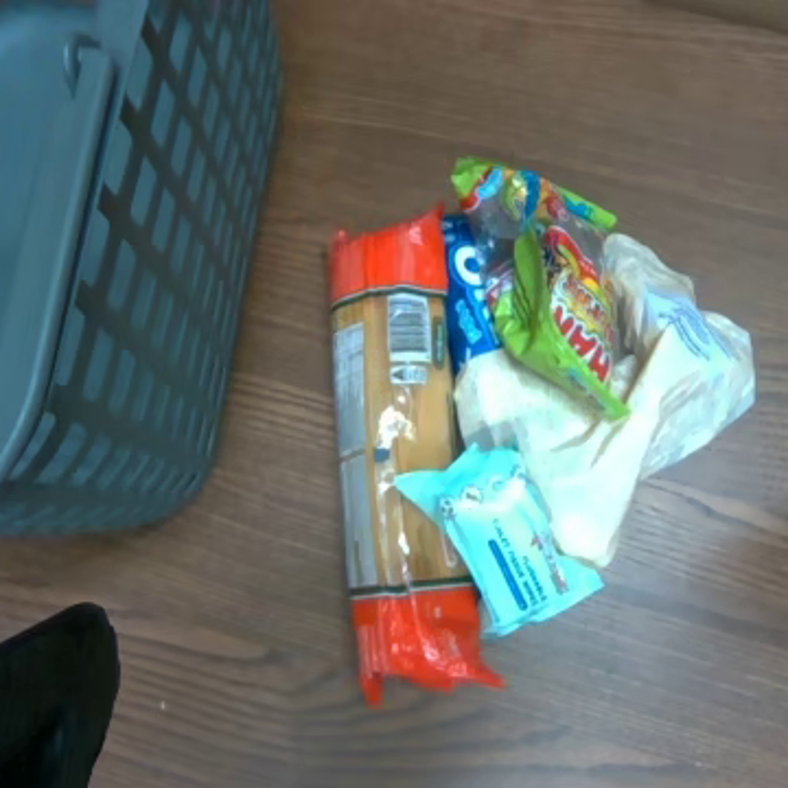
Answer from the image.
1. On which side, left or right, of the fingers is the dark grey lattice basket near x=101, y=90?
left
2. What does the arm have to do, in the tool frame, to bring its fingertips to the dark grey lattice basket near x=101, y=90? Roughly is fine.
left: 12 centimeters, up: 6 centimeters, forward: 18 centimeters
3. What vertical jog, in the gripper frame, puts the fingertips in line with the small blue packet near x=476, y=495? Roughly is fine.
down: 15 centimeters
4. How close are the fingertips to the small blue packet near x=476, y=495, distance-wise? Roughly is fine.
roughly 30 centimeters
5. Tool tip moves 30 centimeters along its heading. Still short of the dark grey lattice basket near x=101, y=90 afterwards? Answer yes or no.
no
